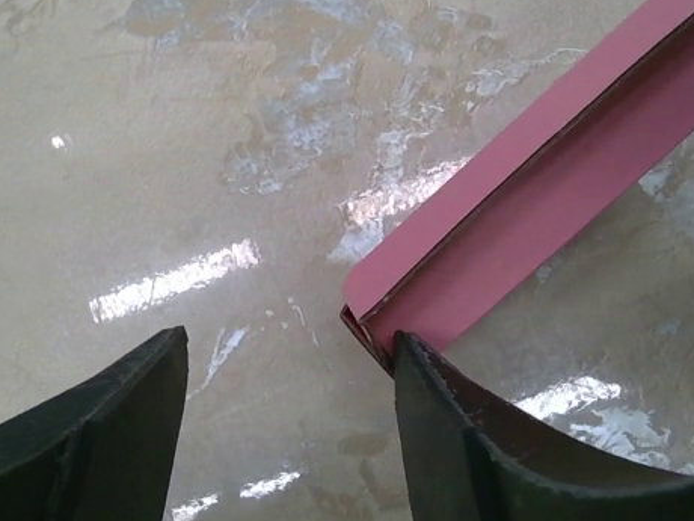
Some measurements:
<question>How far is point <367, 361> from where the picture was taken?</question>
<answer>around 230 millimeters</answer>
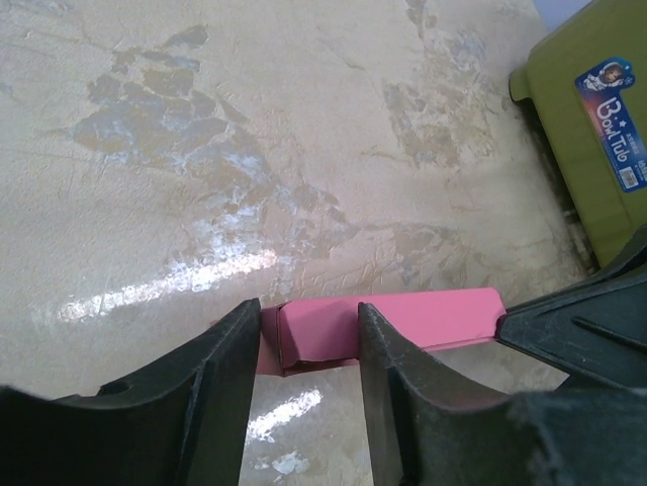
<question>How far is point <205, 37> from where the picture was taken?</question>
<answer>around 253 millimeters</answer>
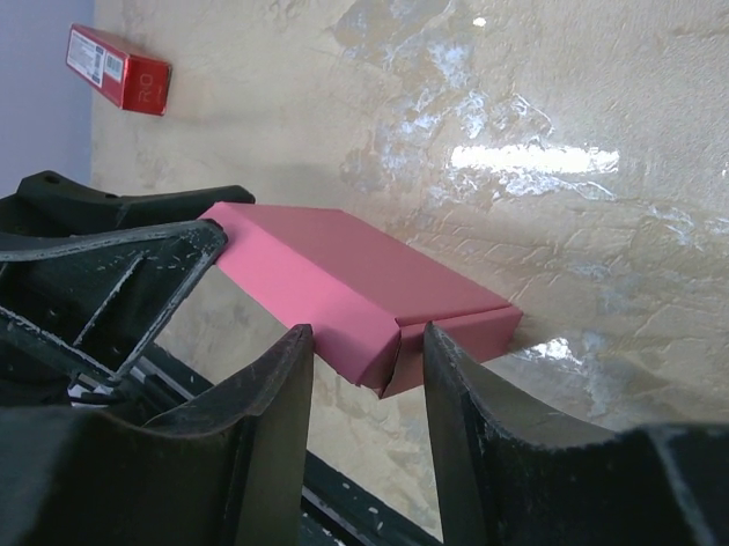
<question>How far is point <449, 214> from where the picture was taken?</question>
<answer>around 221 millimeters</answer>
